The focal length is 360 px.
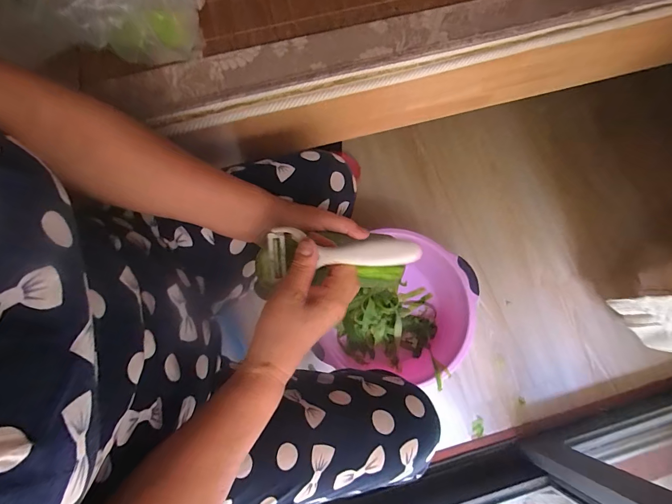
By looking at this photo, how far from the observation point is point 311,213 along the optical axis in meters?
0.410

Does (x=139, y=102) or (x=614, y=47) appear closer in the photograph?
(x=139, y=102)

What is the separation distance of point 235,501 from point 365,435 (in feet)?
0.464

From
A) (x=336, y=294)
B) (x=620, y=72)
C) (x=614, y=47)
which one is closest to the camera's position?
(x=336, y=294)

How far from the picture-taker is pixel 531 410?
789 millimetres

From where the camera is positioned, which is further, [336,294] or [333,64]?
[333,64]

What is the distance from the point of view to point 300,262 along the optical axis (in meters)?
0.324

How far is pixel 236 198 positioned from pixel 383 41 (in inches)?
11.08

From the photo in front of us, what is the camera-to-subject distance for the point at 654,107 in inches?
43.68

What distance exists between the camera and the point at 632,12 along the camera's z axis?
20.71 inches

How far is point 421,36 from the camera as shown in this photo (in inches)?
18.78

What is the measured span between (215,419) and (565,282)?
881 mm

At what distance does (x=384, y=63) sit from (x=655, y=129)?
120.5 cm

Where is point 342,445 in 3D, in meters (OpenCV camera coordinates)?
(0.007, 0.202, 0.372)

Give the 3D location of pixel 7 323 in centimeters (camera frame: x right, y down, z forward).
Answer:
(-17.2, 3.7, 18.7)

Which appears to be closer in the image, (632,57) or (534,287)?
(632,57)

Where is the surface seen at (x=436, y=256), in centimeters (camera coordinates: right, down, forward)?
(21.2, 1.0, 75.3)

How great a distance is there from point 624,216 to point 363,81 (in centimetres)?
128.9

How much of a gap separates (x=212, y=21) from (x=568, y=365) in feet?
3.164

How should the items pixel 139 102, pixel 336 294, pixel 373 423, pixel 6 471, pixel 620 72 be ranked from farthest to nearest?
1. pixel 620 72
2. pixel 139 102
3. pixel 373 423
4. pixel 336 294
5. pixel 6 471

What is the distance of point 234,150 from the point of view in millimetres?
584

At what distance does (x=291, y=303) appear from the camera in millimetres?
306

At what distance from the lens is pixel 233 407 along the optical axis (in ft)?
0.916
